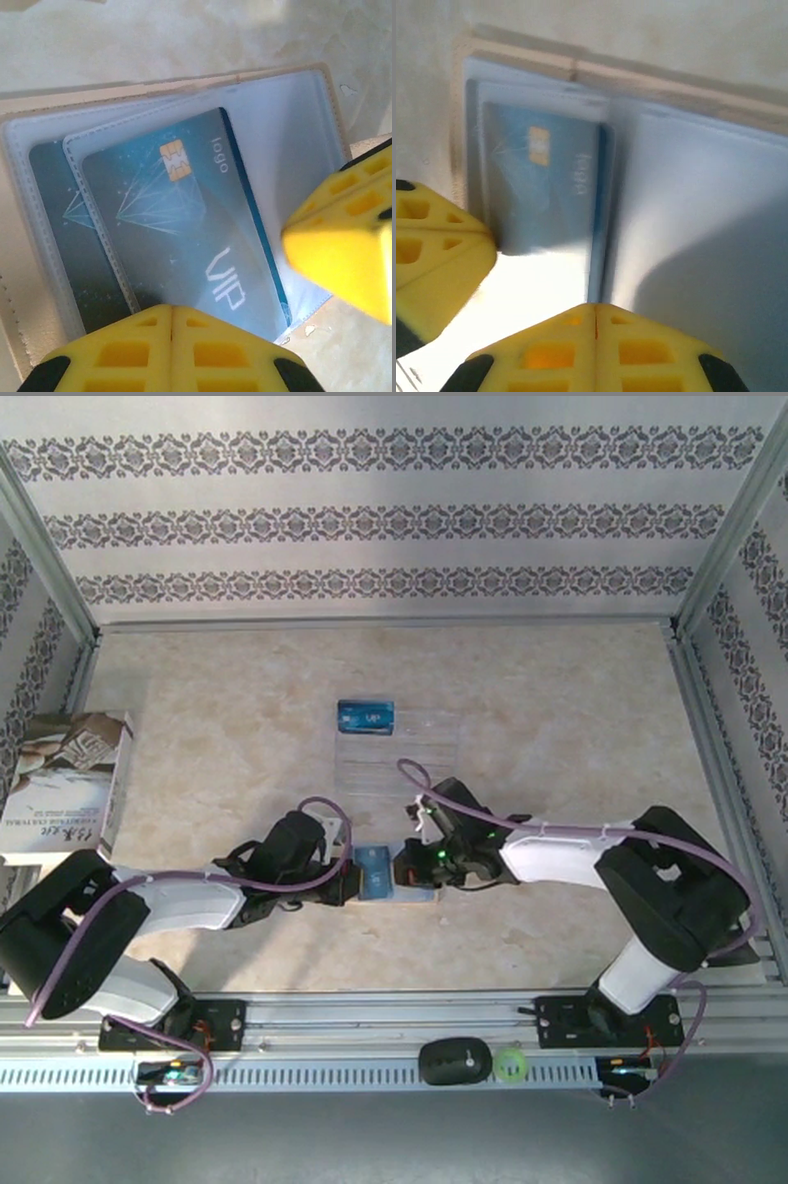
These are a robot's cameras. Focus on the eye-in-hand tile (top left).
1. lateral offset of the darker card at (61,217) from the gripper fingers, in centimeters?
2.9 cm to the left.
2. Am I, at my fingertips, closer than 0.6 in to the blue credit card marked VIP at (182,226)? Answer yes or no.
No.
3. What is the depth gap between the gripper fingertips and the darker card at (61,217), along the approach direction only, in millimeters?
7 mm.
